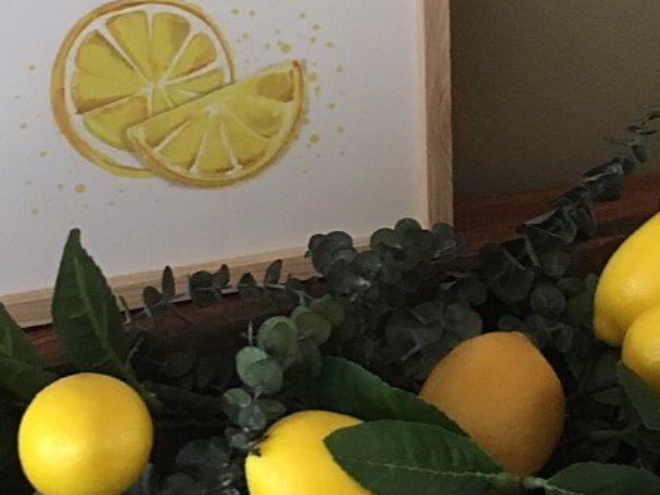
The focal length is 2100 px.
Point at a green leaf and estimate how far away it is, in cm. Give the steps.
Position in the image: (414, 462)
Endpoints: (327, 443), (508, 479)
Size in pixels = sqrt((508 - 327)^2 + (479 - 443)^2) = 185 px
Real size ≈ 7.3 cm
Depth = focal length * real size / size in pixels = 2100 * 7.3 / 185 = 82.9 cm
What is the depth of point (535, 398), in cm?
89.7
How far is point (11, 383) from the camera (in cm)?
89.5
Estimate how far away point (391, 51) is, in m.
1.15
